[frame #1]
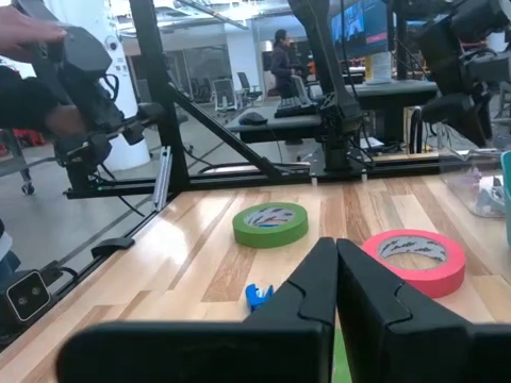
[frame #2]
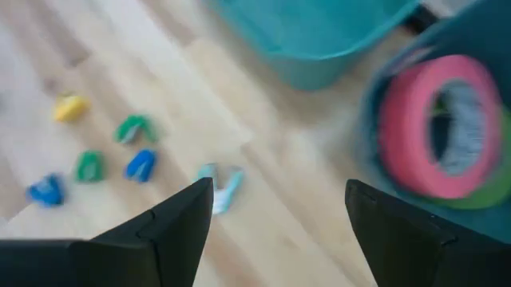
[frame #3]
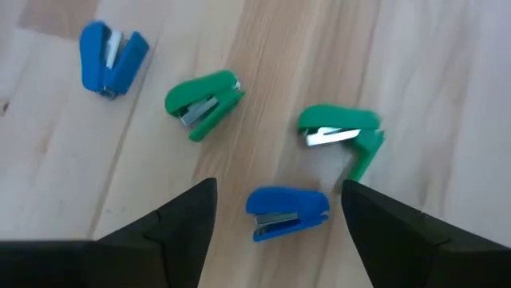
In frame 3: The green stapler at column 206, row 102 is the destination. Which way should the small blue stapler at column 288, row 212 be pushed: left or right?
Left
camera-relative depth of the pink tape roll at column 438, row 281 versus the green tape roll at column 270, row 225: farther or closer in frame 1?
Closer
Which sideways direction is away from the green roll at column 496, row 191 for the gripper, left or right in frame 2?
Left
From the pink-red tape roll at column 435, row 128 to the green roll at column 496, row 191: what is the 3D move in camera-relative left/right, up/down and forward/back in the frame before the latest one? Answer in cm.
Right: 6.0 cm, down: 6.3 cm and back: 0.1 cm
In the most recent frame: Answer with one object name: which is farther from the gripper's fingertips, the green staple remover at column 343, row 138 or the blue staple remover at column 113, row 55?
The blue staple remover
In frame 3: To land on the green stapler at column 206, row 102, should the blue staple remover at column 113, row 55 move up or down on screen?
Down
